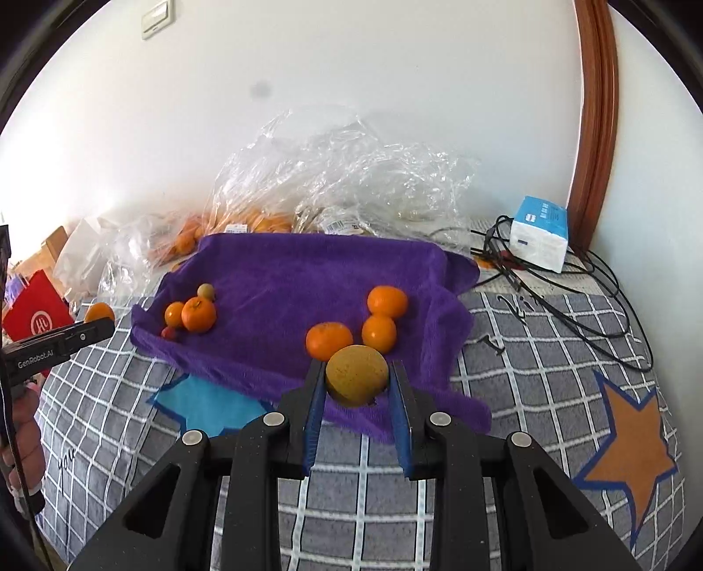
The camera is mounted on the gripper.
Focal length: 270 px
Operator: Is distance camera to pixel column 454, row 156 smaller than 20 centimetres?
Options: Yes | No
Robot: No
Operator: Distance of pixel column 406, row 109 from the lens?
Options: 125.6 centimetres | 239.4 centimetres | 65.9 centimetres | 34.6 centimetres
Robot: 34.6 centimetres
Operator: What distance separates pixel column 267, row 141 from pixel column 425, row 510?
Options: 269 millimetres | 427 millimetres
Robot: 427 millimetres
